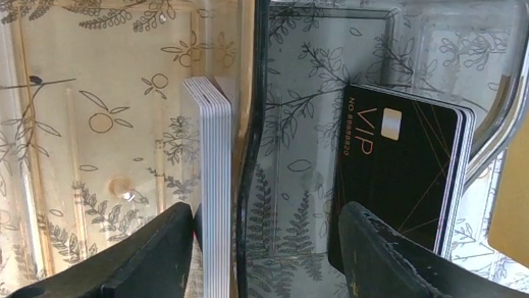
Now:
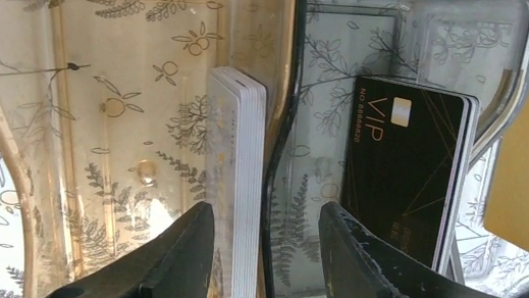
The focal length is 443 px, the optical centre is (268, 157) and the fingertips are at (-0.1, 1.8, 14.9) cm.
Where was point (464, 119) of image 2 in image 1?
[458, 132]
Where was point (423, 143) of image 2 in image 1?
[415, 157]
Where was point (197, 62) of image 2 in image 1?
[188, 74]
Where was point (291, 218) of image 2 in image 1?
[291, 236]
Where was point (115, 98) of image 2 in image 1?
[102, 113]
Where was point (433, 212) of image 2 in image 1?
[426, 233]
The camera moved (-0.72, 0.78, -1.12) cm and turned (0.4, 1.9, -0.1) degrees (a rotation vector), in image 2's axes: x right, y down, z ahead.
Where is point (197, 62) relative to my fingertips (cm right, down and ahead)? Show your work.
Match in image 1: (188, 74)
Lens distortion: small
Without the rotation = (188, 74) rotated by (-0.4, -1.9, 0.1) degrees = (173, 77)
Disparity in x = 173 - 197 = -24 px
Pixels from centre = 173 - 268 = -95 px
Depth = (focal length * move right - pixels from centre * move ahead) / disparity = (443 * (-0.72) - (-95) * (-1.12)) / (-24) = (-318.96 - 106.4) / (-24) = -425.36 / (-24) = 17.7 cm
Right of the camera = (x - centre x) * depth / focal length = (197 - 268) * 17.7 / 443 = -2.8 cm
Down from the camera = (y - centre y) * depth / focal length = (62 - 157) * 17.7 / 443 = -3.8 cm
From the fingertips = (right, down, depth) - fingertips = (-2.8, -3.8, 17.7) - (-0.1, 1.8, 14.9) = (-2.7, -5.6, 2.8) cm
Is that point where the fingertips would close? no
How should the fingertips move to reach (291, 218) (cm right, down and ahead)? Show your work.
Match in image 1: (291, 236)
Lens distortion: small
Without the rotation = (291, 236) rotated by (-0.4, -1.9, 0.1) degrees = (276, 239)
Disparity in y = 239 - 218 = 21 px
Pixels from centre = 239 - 157 = 82 px
Depth = (focal length * move down - pixels from centre * move ahead) / disparity = (443 * 0.78 - 82 * (-1.12)) / 21 = (345.54 - (-91.84)) / 21 = 437.38 / 21 = 20.8 cm
Right of the camera = (x - centre x) * depth / focal length = (291 - 268) * 20.8 / 443 = 1.1 cm
Down from the camera = (y - centre y) * depth / focal length = (218 - 157) * 20.8 / 443 = 2.9 cm
From the fingertips = (right, down, depth) - fingertips = (1.1, 2.9, 20.8) - (-0.1, 1.8, 14.9) = (1.2, 1.1, 5.9) cm
Is that point where the fingertips would close? no
